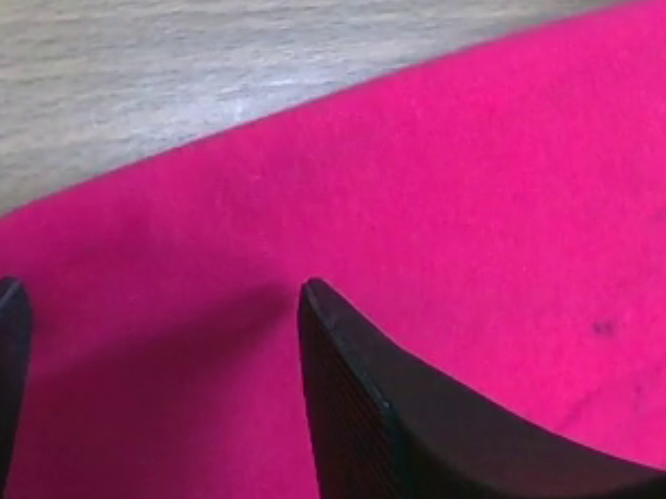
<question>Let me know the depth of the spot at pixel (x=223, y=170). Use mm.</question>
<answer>approx. 162 mm</answer>
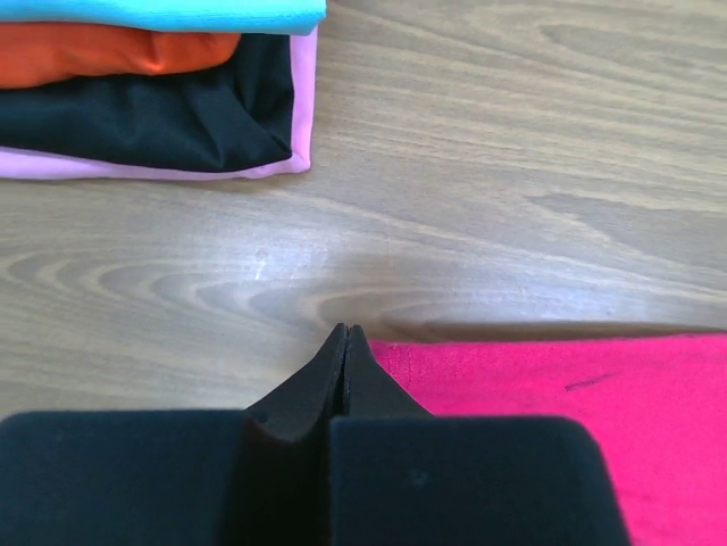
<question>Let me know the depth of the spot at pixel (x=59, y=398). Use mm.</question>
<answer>approx. 224 mm</answer>
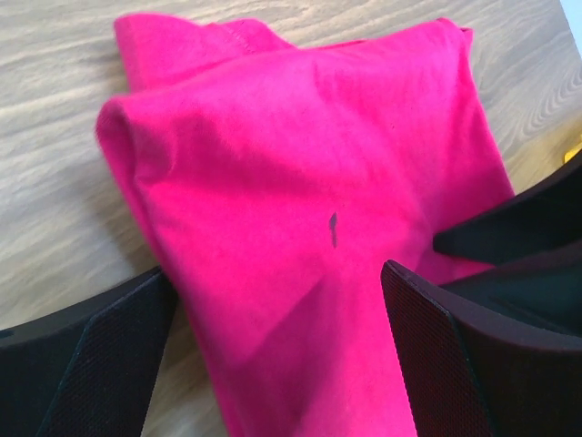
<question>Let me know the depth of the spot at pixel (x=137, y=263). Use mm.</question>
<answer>approx. 146 mm</answer>
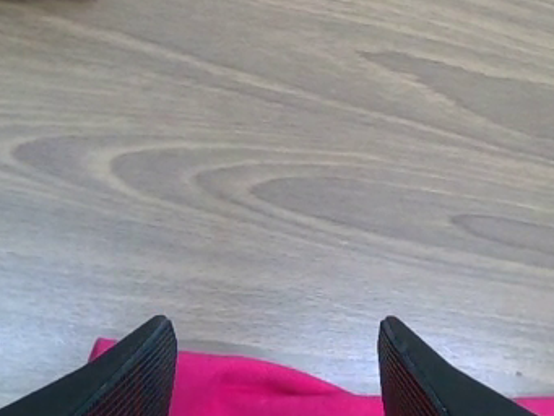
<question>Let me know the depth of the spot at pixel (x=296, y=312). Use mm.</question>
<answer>approx. 258 mm</answer>
